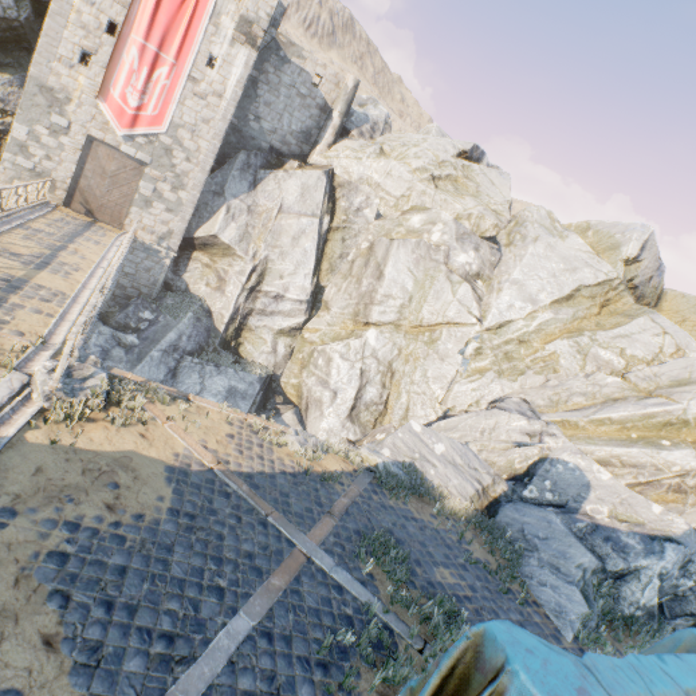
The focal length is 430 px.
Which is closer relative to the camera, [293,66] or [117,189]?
[117,189]

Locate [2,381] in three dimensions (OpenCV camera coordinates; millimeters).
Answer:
(-6035, 566, 7311)

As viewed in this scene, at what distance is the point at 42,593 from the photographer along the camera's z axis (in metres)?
4.82

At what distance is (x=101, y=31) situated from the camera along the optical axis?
63.2 ft

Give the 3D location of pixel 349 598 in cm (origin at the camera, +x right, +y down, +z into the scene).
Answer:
(1, 390, 700)

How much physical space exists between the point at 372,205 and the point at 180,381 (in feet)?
51.5

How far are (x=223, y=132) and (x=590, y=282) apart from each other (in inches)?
821

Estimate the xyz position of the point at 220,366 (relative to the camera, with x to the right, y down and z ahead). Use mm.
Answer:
(-6872, 939, 22922)

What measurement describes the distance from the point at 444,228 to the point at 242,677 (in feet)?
74.6

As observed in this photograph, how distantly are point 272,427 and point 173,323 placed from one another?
1520 cm

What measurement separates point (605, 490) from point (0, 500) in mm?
14472

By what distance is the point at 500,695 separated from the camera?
269 centimetres

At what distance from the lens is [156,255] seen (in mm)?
24167

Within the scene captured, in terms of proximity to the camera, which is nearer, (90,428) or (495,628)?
(495,628)

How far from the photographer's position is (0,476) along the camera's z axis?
5.84 m

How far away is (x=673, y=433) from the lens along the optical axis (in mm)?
15014

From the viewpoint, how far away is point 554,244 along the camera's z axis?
22.5 metres

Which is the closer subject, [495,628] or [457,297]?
[495,628]

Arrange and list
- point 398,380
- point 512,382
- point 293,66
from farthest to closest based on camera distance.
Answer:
point 293,66 > point 398,380 > point 512,382

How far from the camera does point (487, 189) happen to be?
92.5ft

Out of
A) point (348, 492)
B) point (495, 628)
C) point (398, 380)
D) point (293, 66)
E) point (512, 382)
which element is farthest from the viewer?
point (293, 66)

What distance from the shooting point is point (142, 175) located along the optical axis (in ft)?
73.7

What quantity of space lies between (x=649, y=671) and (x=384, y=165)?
27247 mm
